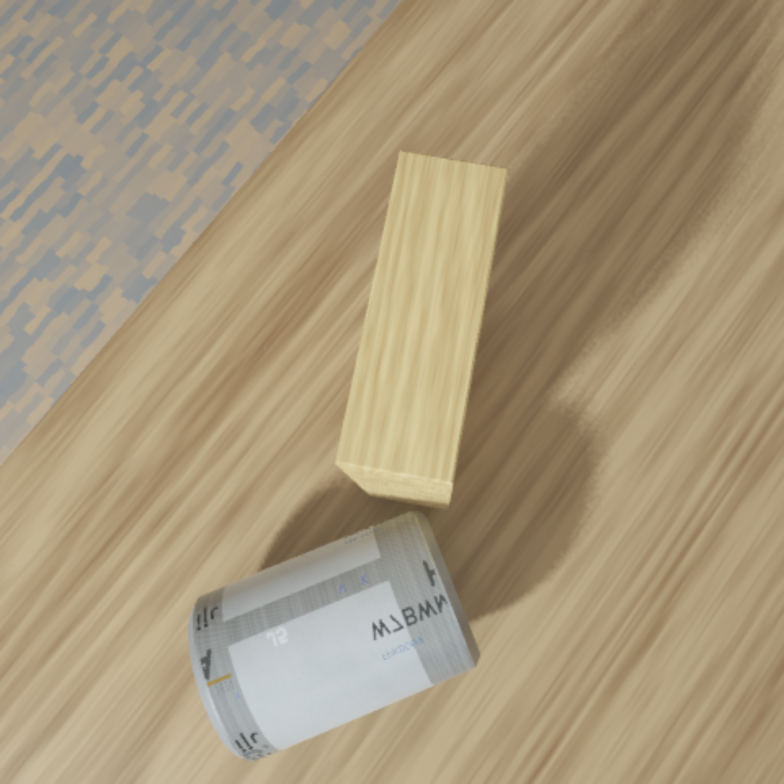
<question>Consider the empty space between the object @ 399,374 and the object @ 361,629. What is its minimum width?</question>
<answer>5mm</answer>
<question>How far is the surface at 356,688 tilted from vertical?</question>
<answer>51°</answer>
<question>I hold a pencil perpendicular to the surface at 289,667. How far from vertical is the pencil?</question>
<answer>7°</answer>
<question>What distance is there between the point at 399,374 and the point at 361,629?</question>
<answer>115mm</answer>
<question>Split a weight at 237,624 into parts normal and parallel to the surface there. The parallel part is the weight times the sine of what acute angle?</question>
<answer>31°</answer>
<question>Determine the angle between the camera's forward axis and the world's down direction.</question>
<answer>12°</answer>
